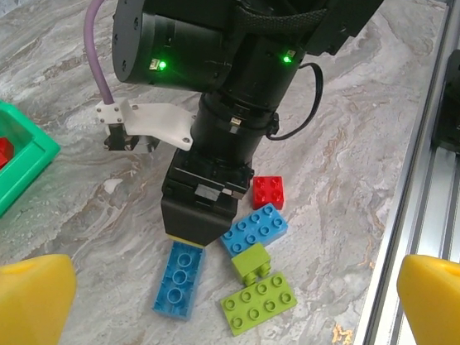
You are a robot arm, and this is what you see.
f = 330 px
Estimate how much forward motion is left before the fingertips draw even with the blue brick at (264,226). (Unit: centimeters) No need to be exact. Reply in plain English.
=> That'd be 19 cm.
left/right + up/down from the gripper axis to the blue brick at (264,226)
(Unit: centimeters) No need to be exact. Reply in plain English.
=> Shift 3 cm right and 13 cm down.
